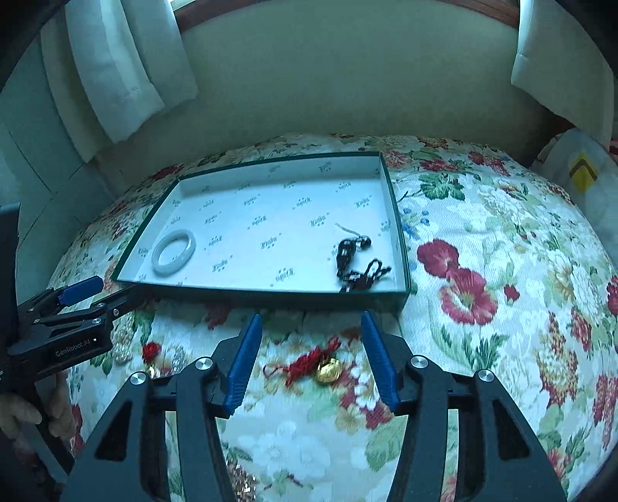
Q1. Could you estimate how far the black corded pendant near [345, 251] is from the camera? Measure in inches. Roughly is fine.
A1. 8 inches.

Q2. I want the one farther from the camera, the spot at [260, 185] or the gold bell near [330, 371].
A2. The spot at [260, 185].

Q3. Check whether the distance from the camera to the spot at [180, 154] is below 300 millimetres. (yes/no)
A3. No.

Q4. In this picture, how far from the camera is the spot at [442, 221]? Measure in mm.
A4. 238 millimetres.

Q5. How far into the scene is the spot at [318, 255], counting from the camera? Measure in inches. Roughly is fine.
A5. 9 inches.

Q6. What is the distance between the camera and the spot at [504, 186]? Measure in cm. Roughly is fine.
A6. 27 centimetres.

